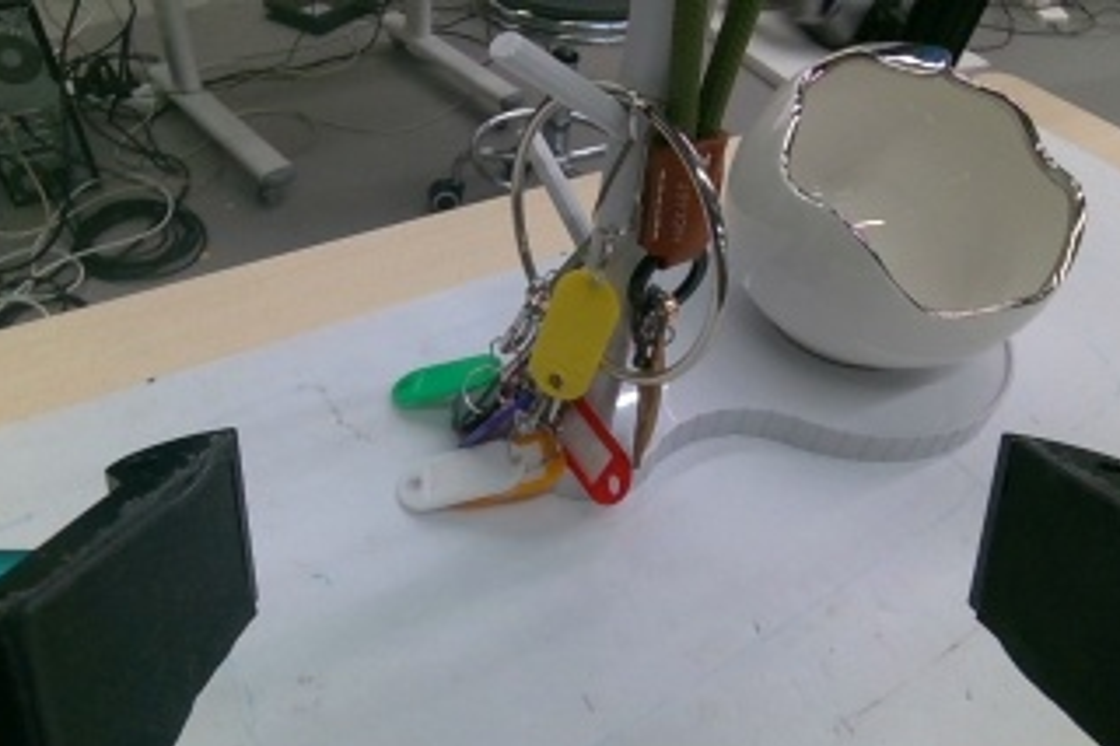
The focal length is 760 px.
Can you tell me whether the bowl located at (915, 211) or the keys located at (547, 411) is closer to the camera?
The keys.
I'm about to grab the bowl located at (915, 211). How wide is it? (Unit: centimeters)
Approximately 12.3 centimetres.
